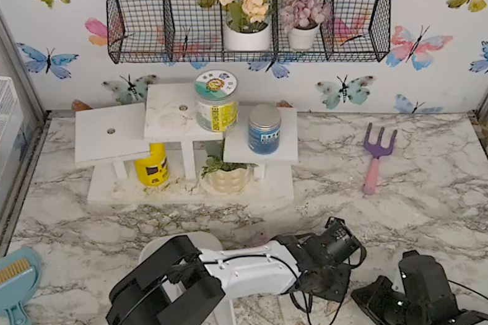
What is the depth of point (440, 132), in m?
1.204
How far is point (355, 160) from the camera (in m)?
1.148
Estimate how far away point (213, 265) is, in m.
0.555
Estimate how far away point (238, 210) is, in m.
1.050
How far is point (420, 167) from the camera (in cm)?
112.5
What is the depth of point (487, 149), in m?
1.185
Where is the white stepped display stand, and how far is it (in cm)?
(153, 148), 97.9 cm
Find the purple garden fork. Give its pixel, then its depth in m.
(378, 150), 1.164 m
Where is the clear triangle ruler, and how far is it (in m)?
(270, 306), 0.908 m
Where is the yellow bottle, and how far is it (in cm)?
(153, 170), 101.6 cm
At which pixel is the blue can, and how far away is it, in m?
(264, 120), 0.898 m
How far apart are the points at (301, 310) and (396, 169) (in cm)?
50.3
